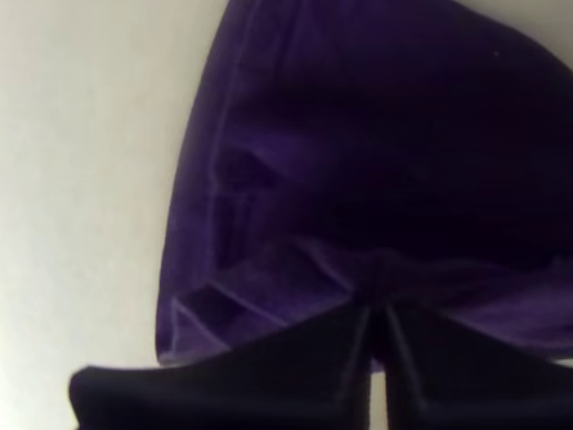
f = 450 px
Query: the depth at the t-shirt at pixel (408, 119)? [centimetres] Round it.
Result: I'd estimate 22 centimetres.
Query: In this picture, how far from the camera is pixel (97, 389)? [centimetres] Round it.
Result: Depth: 4 centimetres.
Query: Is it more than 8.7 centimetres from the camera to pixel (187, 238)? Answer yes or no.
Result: yes
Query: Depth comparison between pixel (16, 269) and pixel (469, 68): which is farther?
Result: Pixel (469, 68), by depth.
